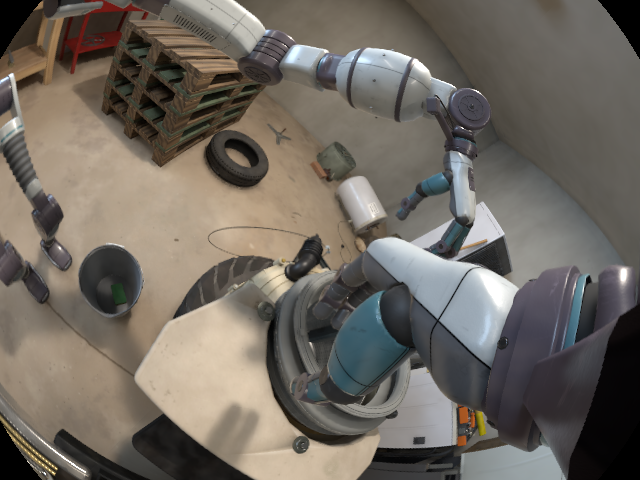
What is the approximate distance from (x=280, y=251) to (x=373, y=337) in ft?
5.257

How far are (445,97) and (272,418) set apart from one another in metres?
0.613

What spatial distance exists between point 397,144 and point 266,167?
2380mm

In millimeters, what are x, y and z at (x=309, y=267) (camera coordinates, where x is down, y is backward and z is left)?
(68, -547, 26)

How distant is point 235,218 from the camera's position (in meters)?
1.478

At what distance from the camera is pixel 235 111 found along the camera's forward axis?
1.780m

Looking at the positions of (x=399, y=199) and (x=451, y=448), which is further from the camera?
(x=399, y=199)

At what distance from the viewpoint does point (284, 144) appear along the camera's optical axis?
249.2 centimetres

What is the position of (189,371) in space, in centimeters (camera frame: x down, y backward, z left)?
(18.5, -23.6, 18.4)

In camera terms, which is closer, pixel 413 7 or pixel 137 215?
pixel 137 215

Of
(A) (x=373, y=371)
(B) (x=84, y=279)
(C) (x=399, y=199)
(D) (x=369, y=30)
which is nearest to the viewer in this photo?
(A) (x=373, y=371)

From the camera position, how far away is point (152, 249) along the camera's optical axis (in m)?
0.945

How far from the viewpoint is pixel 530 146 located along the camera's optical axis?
169.9 cm

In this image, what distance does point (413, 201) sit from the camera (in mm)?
380

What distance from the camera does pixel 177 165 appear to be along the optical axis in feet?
4.168

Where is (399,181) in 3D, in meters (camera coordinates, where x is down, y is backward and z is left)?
(-1.015, -3.583, -1.379)

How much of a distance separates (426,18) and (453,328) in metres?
3.691

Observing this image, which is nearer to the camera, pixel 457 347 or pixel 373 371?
pixel 457 347

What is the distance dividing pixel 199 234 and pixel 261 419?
1186mm

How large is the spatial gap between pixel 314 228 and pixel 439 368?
207.0 cm

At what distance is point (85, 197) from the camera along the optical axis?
0.696 metres

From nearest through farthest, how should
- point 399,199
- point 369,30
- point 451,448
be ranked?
point 451,448
point 369,30
point 399,199

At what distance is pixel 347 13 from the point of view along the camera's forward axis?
6.216ft
